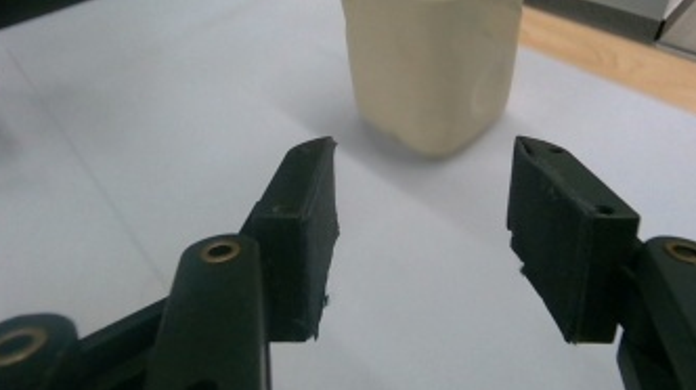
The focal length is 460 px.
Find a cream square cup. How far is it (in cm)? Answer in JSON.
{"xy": [432, 38], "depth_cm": 21.2}
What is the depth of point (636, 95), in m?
0.311
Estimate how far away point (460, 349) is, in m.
0.192
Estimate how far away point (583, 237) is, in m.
0.071
